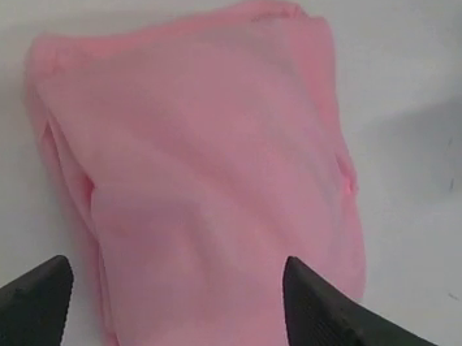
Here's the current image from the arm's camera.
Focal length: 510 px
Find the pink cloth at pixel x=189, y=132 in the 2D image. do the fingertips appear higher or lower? lower
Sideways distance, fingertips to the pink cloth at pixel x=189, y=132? right 0.3 centimeters
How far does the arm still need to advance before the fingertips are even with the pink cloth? about 10.7 centimeters
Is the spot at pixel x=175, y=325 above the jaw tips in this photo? no
